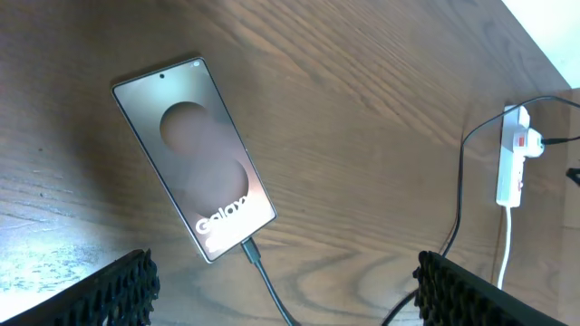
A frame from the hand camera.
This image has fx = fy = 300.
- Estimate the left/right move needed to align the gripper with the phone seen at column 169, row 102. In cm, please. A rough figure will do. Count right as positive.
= -10
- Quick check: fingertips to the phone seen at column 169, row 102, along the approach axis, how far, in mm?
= 164
